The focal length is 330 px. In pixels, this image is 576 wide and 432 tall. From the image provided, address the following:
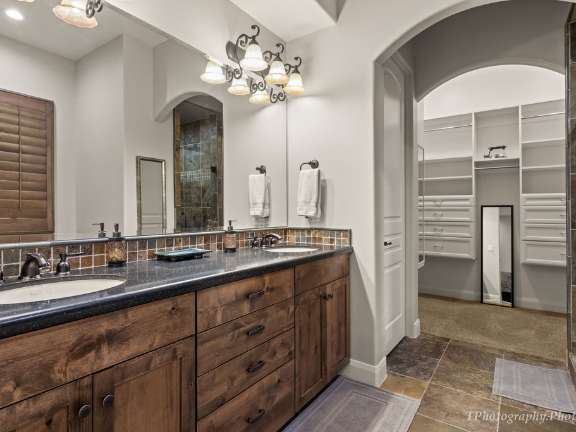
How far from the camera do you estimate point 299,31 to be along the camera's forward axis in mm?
2474

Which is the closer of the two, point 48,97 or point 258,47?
point 48,97

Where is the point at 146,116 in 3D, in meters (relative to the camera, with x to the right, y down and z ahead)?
(-0.75, -0.53, 1.72)

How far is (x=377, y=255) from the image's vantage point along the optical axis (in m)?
2.24

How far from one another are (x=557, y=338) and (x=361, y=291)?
2.05m

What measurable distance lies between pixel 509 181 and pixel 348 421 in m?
3.47

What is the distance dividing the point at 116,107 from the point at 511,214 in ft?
13.6

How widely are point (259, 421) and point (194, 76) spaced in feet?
6.27

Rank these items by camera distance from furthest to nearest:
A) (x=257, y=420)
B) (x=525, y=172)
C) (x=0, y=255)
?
(x=525, y=172) > (x=257, y=420) > (x=0, y=255)

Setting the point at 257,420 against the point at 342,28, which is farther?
the point at 342,28

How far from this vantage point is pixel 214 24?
204 cm

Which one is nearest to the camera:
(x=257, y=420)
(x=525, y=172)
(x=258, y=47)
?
(x=257, y=420)

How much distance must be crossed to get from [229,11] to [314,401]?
2542 millimetres

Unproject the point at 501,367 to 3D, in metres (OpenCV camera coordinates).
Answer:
(1.58, 1.12, 2.43)

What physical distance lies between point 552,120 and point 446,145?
1.08 metres

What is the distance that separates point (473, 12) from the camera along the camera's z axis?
2787mm

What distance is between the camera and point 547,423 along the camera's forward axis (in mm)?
1799

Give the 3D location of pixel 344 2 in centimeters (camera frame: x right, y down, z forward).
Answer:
(40, -152, 233)

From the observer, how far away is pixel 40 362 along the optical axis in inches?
31.0

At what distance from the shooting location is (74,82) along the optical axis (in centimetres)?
142

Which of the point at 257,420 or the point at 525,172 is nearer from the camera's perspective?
the point at 257,420

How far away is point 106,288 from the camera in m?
1.13

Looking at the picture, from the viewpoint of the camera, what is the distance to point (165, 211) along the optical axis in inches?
71.1
